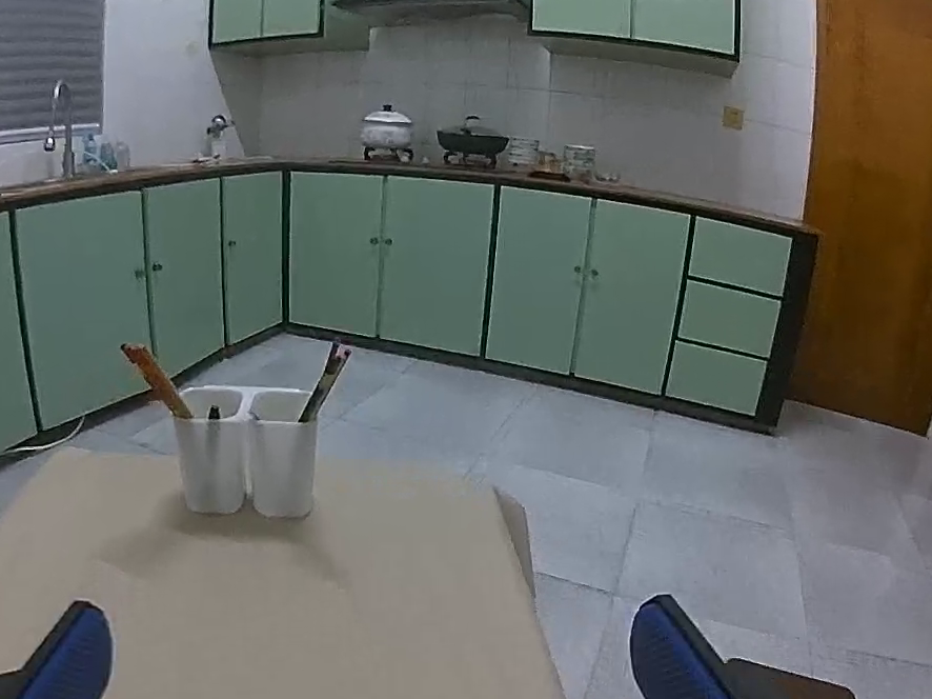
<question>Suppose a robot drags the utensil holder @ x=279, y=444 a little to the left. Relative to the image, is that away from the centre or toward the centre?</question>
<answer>away from the centre</answer>
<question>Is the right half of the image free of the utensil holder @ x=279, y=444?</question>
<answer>yes</answer>
